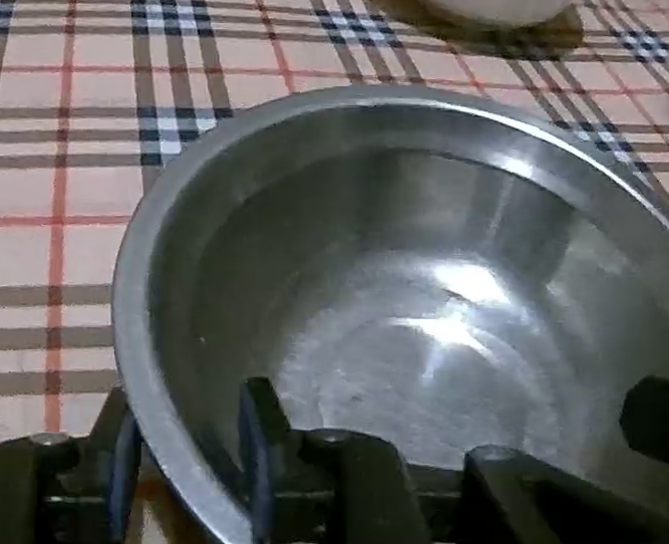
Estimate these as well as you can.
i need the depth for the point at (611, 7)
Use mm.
468mm
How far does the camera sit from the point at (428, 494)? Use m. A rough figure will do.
0.10m
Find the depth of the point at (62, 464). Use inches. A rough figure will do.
4in
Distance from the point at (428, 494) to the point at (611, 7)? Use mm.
458mm
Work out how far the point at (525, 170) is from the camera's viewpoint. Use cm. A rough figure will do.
23cm
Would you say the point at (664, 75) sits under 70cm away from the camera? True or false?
true
